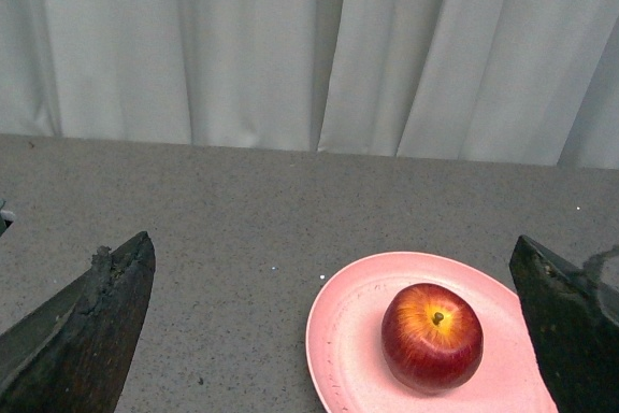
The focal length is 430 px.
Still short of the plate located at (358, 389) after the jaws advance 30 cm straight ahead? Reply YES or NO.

NO

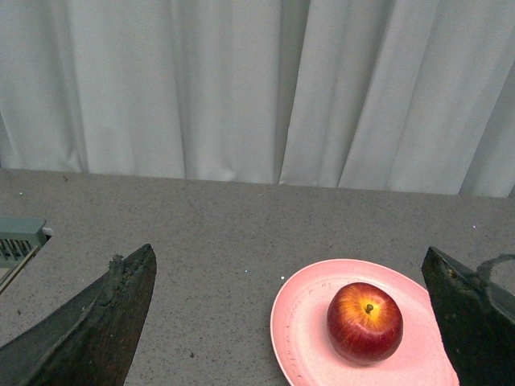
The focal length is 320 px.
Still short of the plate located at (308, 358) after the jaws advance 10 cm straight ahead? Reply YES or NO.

YES

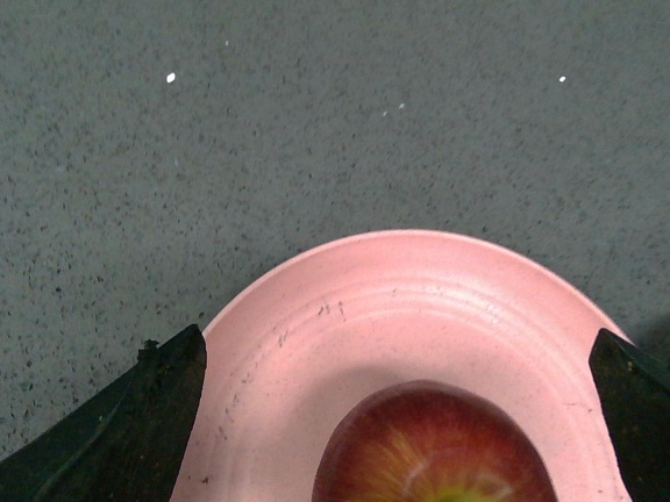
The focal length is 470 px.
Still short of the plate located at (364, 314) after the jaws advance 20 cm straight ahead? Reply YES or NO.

NO

